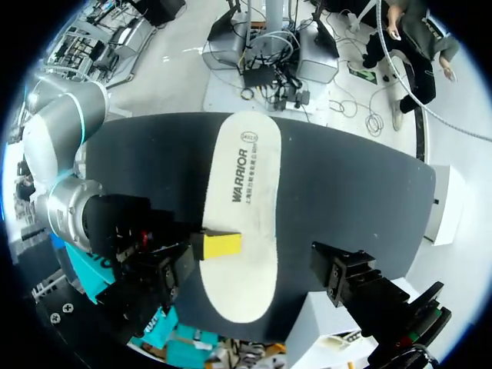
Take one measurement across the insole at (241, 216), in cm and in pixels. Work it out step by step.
Physical size ≈ 7.0 cm
Opposite edges: (204, 215), (274, 218)
Size in pixels = √((274 - 204)² + (218 - 215)²) = 70 px
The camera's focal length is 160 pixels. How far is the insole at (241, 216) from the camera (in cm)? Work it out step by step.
Distance from the camera = focal length · physical size / size in pixels = 160 · 7.0 / 70 = 16.0 cm
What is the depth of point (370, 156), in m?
0.274
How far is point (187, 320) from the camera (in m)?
0.398
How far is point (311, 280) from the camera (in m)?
0.327
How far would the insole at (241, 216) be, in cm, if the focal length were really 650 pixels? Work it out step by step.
Distance from the camera = focal length · physical size / size in pixels = 650 · 7.0 / 70 = 65.0 cm
